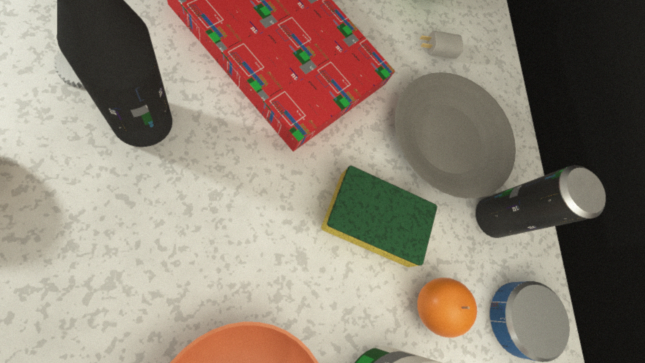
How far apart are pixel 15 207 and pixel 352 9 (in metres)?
0.455

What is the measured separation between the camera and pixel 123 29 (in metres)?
0.245

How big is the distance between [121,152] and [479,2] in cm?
56.5

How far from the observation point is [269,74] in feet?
1.351

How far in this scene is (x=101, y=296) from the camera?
33.7 centimetres

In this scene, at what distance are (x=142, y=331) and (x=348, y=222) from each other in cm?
22.0

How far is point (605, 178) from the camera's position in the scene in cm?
58.4

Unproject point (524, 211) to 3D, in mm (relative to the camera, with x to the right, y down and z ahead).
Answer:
(214, 32, 388)

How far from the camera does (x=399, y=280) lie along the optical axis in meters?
0.415

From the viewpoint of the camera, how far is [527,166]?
51.2 centimetres

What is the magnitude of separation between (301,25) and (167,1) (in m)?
0.160

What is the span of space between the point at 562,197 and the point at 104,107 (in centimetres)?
41.8

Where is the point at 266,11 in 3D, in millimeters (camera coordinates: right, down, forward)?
(-67, -202, 436)

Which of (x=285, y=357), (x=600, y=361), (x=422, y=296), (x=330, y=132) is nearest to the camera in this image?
(x=285, y=357)

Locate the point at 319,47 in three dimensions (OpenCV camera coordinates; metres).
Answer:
(-0.003, -0.161, 0.440)

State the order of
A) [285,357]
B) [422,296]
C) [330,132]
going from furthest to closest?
[330,132], [422,296], [285,357]

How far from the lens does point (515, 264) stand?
1.510ft

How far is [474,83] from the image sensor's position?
0.501 metres

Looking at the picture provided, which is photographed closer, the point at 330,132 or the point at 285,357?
the point at 285,357

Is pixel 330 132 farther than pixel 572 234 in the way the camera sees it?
No

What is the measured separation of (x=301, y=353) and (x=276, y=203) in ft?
0.501

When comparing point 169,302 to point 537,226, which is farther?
point 537,226

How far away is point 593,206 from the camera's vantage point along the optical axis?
1.129 ft
